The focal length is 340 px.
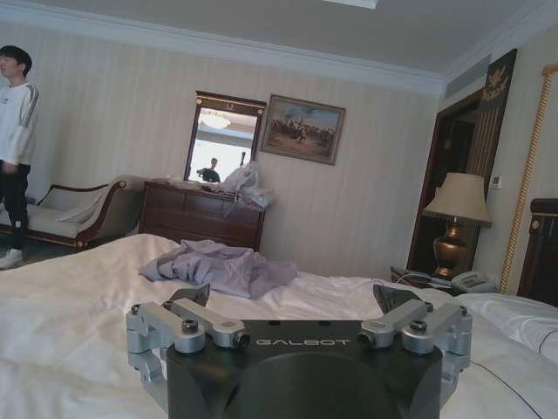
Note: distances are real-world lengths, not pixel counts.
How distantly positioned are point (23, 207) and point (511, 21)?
406.8 centimetres

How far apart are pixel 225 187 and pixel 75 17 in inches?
98.02

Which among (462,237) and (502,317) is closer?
(502,317)

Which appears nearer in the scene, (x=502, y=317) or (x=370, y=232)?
(x=502, y=317)

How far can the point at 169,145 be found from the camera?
143.21 inches

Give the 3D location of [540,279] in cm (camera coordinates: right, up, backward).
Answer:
(134.5, -34.5, -171.5)

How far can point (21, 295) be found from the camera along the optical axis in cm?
77.1

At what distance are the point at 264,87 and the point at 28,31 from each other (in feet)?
8.528

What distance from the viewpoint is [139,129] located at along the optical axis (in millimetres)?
3640

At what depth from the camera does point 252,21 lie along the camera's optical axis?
10.220ft

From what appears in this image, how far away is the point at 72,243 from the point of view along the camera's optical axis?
2949mm

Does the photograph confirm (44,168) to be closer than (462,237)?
No

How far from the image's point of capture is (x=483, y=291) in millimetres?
1911

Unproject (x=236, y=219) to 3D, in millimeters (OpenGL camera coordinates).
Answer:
(-350, -72, -3156)

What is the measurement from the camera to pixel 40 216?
303.2 centimetres

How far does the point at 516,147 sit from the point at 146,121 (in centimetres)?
330.5

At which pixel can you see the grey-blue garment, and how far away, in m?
[221,266], 1.188 m

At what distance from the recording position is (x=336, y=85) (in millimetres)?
3565
